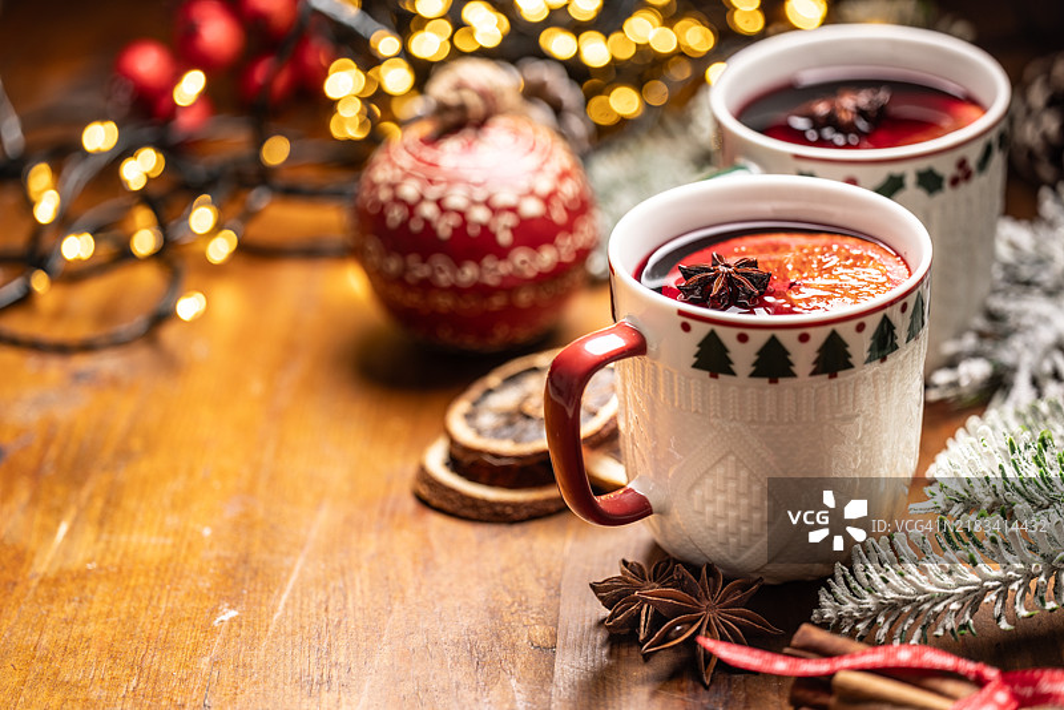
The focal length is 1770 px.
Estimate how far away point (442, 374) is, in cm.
59.3
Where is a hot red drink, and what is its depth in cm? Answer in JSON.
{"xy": [781, 262], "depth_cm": 45.9}
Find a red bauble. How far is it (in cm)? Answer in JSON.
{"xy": [475, 232], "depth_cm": 56.2}
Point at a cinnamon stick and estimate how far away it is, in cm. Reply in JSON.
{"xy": [849, 645], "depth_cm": 42.8}
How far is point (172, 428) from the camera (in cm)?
56.5
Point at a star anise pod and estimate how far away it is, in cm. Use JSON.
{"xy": [704, 613], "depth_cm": 45.4}
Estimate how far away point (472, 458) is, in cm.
52.0
